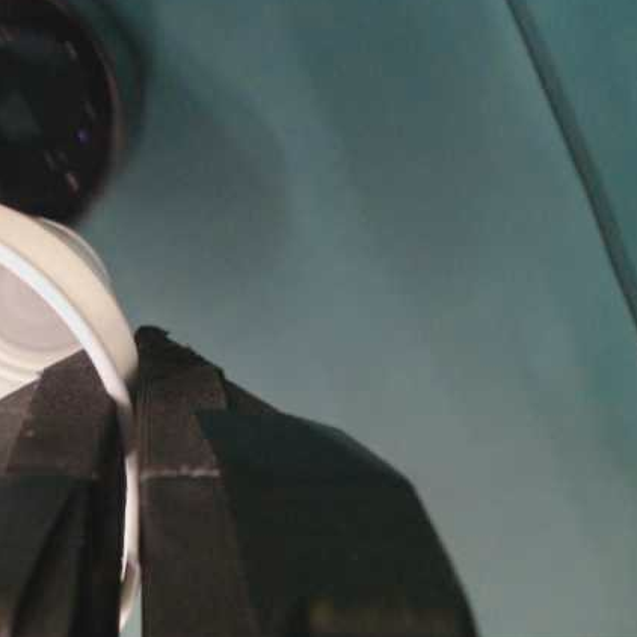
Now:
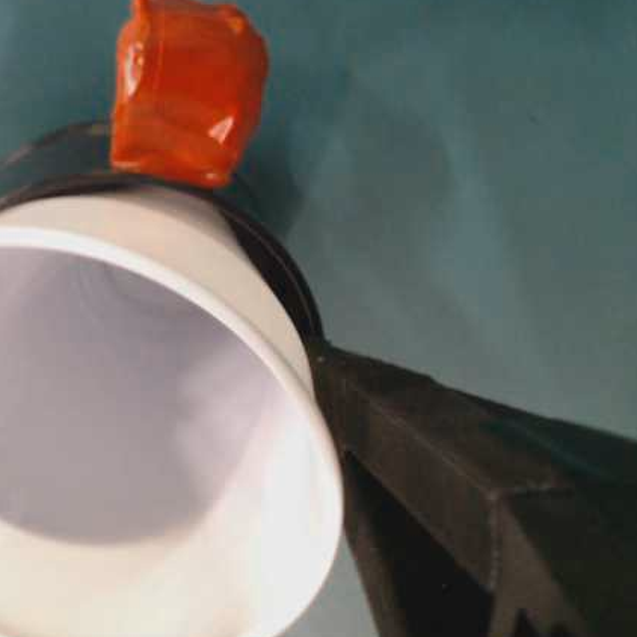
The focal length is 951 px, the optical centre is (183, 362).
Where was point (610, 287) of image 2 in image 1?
[407, 129]
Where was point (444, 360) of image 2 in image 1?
[293, 194]
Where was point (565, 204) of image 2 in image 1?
[365, 68]
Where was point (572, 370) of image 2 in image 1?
[389, 196]
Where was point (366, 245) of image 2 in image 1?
[227, 108]
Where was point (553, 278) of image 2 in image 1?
[364, 125]
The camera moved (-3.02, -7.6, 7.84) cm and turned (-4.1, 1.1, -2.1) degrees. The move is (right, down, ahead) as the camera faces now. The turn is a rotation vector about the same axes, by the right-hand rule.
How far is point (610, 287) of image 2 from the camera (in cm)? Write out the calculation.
Same point in image 1: (407, 129)
Lens distortion: small
Without the rotation = (407, 129) rotated by (4.1, -1.1, 2.1) degrees = (402, 65)
Parallax in y = 65 - 287 = -222 px
Pixels from centre = 65 - 362 = -297 px
Depth = (focal length · move down - pixels from centre · move ahead) / parallax = (951 · (-7.6) - (-297) · 7.84) / (-222) = (-7227.6 - (-2328.48)) / (-222) = -4899.12 / (-222) = 22.1 cm
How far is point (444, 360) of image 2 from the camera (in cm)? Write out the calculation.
Same point in image 1: (293, 194)
Lens distortion: small
Without the rotation = (293, 194) rotated by (4.1, -1.1, 2.1) degrees = (283, 127)
Parallax in y = 127 - 360 = -233 px
Pixels from centre = 127 - 362 = -235 px
Depth = (focal length · move down - pixels from centre · move ahead) / parallax = (951 · (-7.6) - (-235) · 7.84) / (-233) = (-7227.6 - (-1842.4)) / (-233) = -5385.2 / (-233) = 23.1 cm
